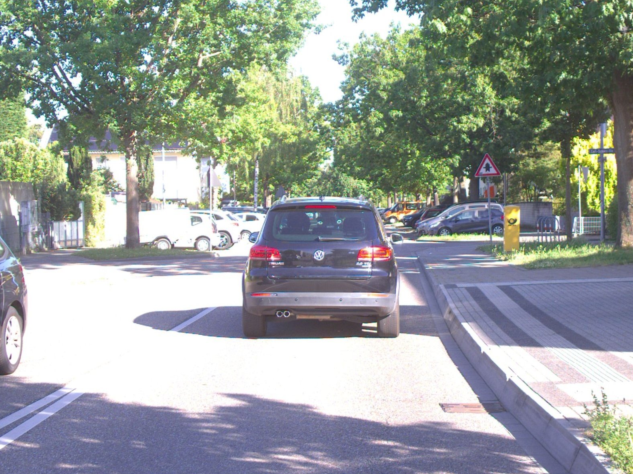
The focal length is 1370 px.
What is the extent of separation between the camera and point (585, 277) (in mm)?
24208

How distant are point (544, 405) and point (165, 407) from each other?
2917mm

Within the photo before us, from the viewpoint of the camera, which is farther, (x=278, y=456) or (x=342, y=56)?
(x=342, y=56)

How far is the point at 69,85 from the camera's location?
43.8 m

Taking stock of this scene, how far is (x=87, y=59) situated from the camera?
131ft

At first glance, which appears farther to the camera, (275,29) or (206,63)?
(206,63)

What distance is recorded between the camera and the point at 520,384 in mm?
11090

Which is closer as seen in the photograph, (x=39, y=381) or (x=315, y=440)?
(x=315, y=440)

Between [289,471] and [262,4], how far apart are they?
37.6m

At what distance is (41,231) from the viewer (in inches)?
1894

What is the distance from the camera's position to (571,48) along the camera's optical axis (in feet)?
93.5

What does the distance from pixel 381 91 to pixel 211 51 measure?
34208mm

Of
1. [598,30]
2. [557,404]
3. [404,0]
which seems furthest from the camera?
[404,0]

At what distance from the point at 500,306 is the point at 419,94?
5237 centimetres

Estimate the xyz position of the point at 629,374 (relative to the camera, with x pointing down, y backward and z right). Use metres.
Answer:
(1.11, -11.24, 2.55)

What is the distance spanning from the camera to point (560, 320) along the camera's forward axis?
1618cm

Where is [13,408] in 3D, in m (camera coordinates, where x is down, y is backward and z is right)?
(1.31, -10.55, -2.33)

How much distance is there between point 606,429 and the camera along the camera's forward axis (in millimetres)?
8485

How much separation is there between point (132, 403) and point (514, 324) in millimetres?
6234

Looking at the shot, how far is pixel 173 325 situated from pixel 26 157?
1814 inches

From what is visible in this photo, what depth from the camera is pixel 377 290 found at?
15077 mm

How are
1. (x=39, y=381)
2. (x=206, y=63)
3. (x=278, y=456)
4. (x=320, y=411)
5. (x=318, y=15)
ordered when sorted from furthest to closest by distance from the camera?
(x=206, y=63) → (x=318, y=15) → (x=39, y=381) → (x=320, y=411) → (x=278, y=456)

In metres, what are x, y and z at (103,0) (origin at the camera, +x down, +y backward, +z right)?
(-6.87, -40.05, -6.22)
